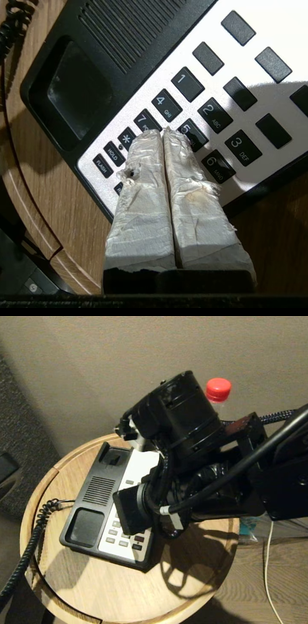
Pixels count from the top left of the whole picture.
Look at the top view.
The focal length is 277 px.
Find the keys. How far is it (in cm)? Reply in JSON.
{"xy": [205, 111], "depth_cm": 12.9}
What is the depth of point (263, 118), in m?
0.118
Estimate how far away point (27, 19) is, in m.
0.217
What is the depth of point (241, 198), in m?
0.132
